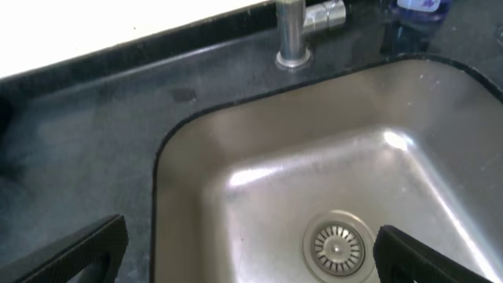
In this wrist-cam shot, is the tap at pixel (292, 35) right of the fingers? Return JSON.
Answer: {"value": true}
For alignment with the tap at pixel (292, 35), how much vertical motion in the tool frame does the gripper need (cm)? Return JSON. Positive means up.
Answer: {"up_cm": 3.7}
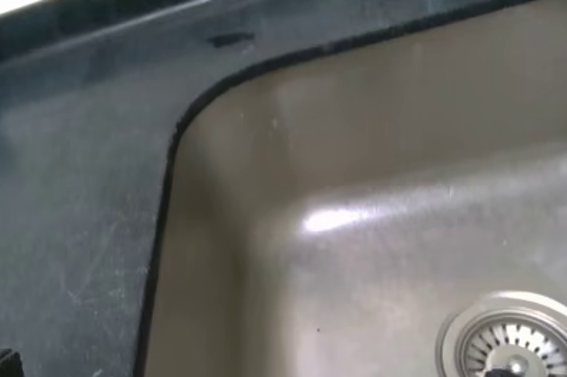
In this wrist-cam shot, is the round drain at pixel (526, 360) right of the fingers? Return JSON.
Answer: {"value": true}
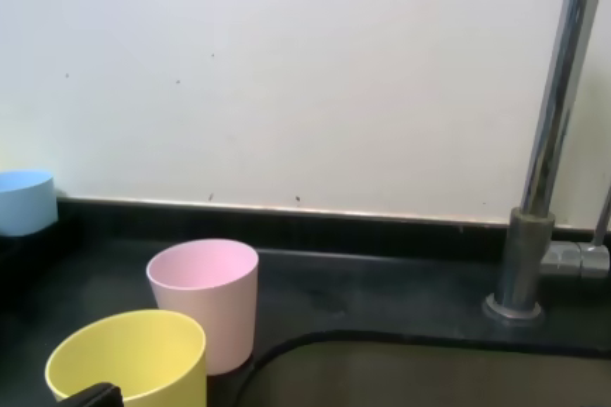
In this wrist-cam shot, is the tap at pixel (549, 155) right of the fingers? Return JSON.
Answer: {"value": true}
